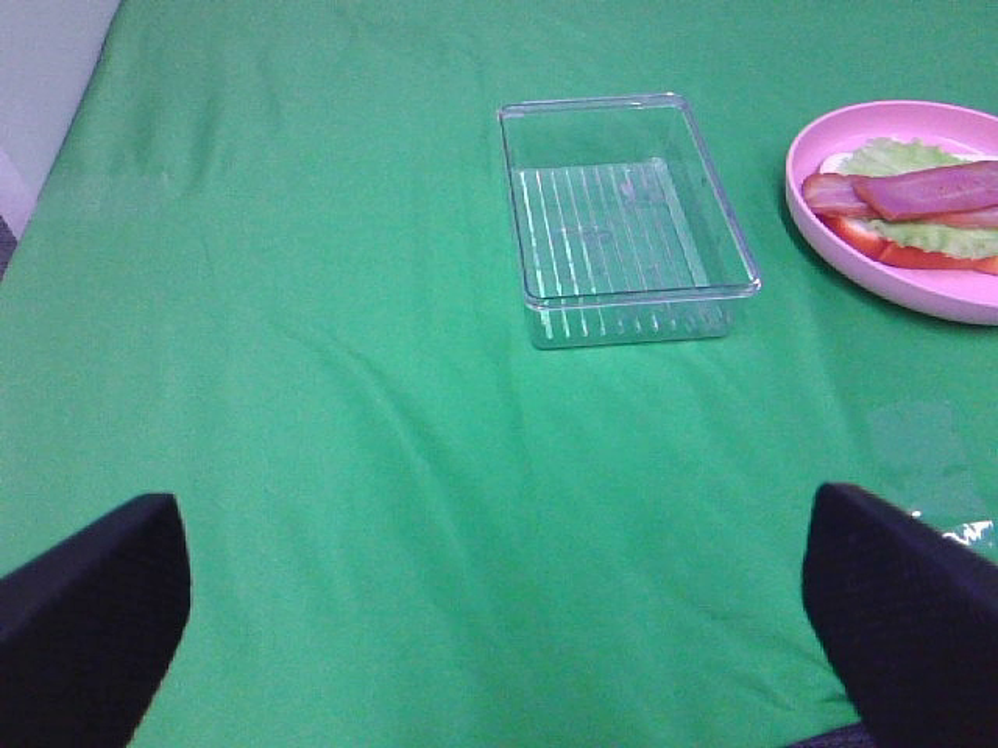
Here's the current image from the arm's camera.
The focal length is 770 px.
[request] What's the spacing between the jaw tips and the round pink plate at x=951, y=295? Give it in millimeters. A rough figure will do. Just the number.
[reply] 424
